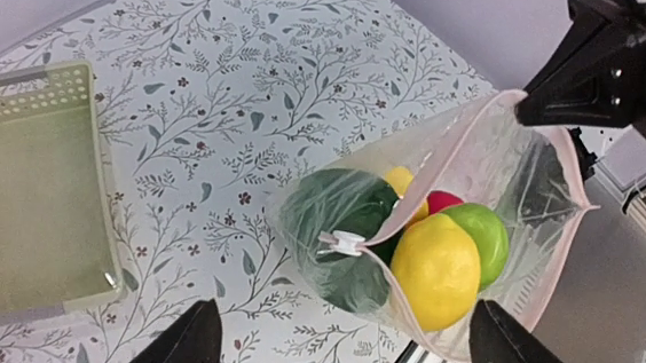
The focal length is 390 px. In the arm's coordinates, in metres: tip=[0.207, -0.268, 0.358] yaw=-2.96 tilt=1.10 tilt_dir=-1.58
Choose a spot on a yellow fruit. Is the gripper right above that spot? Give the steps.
Yellow fruit: at (435, 261)
Going straight down, the gripper lands at: (235, 351)
Offset right in the image ≈ 0.095 m
Offset up in the image ≈ 0.051 m
Image right, in the arm's axes = (cos(yaw), sin(yaw)) = (cos(-2.96), sin(-2.96)) = (-0.984, -0.181)
Image up, in the arm's axes = (-sin(yaw), cos(yaw)) = (0.181, -0.984)
Move = offset right * image right + offset up * image up = 0.095 * (-0.984, -0.181) + 0.051 * (0.181, -0.984) = (-0.084, -0.067) m
Target = tip + move = (0.207, -0.268) + (-0.084, -0.067) = (0.123, -0.335) m
Distance to move = sqrt((-0.084)^2 + (-0.067)^2) = 0.107 m
Lined up (within 0.02 m)? 0.107 >= 0.02, so no
